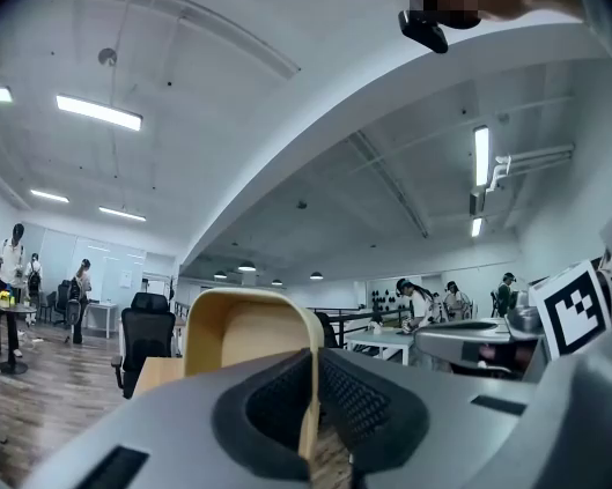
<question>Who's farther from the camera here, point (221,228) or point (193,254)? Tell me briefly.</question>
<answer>My answer is point (193,254).</answer>
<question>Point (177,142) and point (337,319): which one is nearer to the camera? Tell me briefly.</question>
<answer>That would be point (337,319).</answer>
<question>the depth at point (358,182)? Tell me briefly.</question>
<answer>About 3.40m.</answer>
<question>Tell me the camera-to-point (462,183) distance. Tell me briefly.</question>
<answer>It's 2.72m away.</answer>
